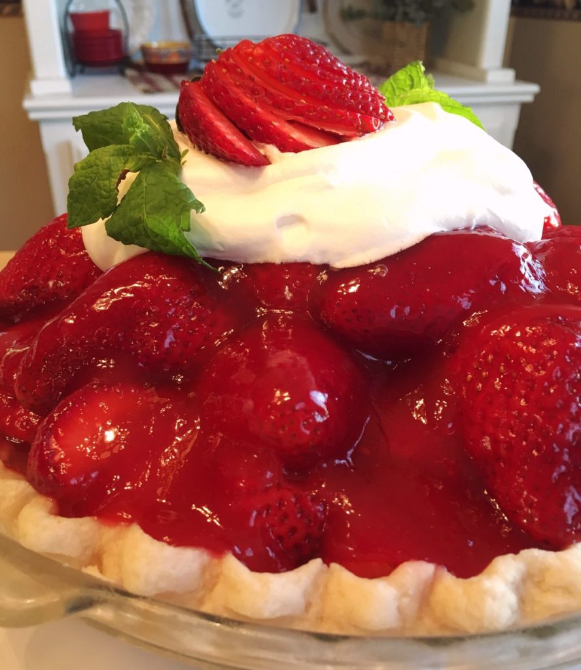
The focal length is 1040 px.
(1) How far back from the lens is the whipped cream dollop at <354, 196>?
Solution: Around 23.2 cm
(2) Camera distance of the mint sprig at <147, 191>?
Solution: Around 23.0 cm
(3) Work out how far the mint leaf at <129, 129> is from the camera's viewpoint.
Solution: Around 24.6 cm
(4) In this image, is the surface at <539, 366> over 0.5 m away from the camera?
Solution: Nope
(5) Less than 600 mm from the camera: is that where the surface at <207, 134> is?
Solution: Yep
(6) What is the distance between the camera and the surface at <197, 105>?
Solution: Around 24.2 cm
